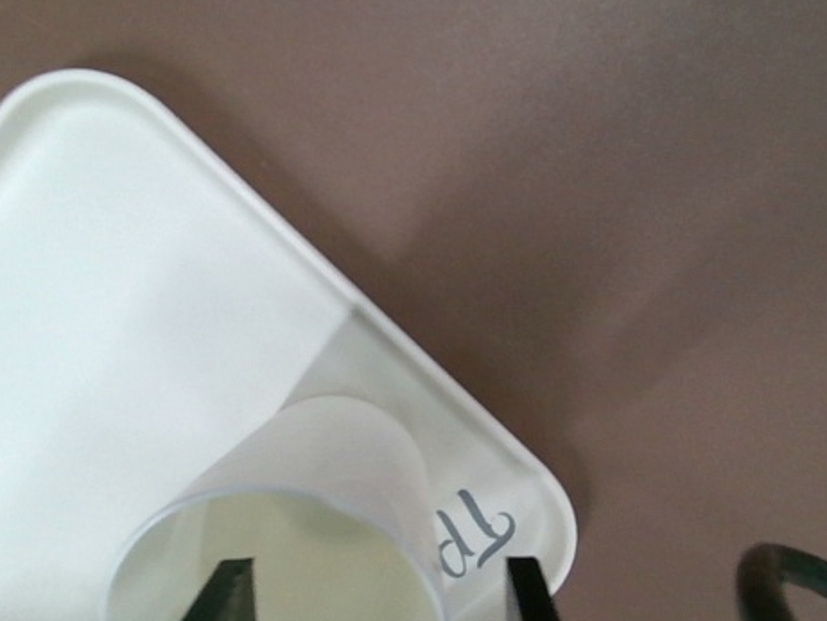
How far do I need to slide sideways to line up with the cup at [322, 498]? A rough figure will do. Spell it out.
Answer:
one centimetre left
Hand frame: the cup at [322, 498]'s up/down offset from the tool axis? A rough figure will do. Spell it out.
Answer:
three centimetres up
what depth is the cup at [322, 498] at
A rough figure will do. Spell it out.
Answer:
fifteen centimetres
